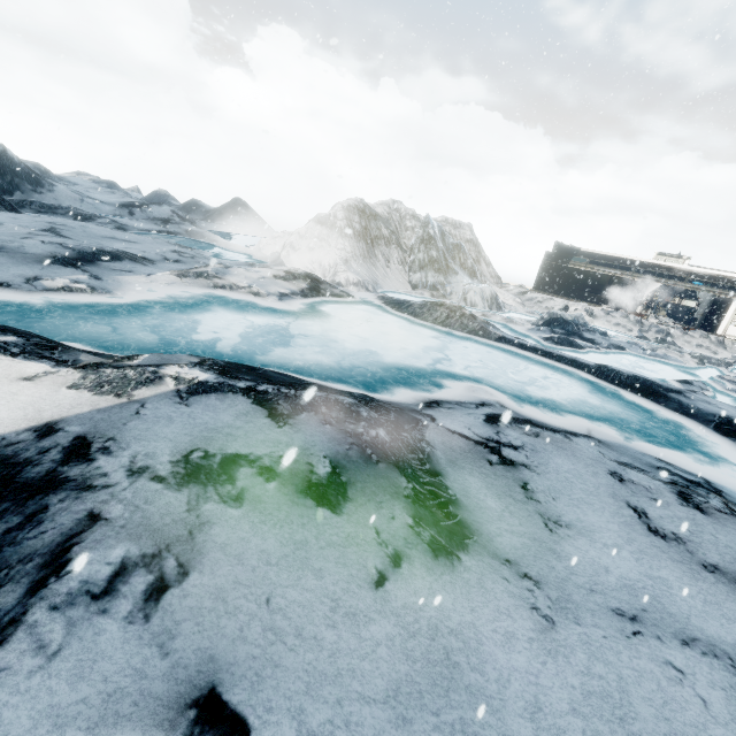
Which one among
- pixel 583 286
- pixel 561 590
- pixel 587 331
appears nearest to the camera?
pixel 561 590

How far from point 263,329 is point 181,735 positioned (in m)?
10.3

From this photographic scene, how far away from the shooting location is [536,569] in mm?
3924

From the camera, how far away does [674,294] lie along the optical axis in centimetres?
3525

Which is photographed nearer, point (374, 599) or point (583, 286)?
point (374, 599)

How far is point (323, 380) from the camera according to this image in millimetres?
8461

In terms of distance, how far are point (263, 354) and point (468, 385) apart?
211 inches

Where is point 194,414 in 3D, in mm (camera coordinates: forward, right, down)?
(4434, -2085, 561)

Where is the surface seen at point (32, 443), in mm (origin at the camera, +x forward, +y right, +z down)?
(3676, -3348, 752)

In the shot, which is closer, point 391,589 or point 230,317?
point 391,589

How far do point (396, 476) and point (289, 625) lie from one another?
6.72 feet

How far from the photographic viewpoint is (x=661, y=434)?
958 centimetres

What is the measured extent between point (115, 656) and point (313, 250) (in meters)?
22.4

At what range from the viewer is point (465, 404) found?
317 inches

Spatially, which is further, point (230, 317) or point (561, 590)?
point (230, 317)

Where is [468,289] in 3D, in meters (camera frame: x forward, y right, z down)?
(23.97, 6.55, -5.13)

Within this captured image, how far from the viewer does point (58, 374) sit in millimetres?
4797

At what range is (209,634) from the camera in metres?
2.49

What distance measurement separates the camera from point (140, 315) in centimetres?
1025

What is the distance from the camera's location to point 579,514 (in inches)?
197

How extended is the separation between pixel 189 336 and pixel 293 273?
8641 mm

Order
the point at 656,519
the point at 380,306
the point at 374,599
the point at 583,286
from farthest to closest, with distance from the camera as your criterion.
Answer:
the point at 583,286 → the point at 380,306 → the point at 656,519 → the point at 374,599

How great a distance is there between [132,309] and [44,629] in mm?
9888
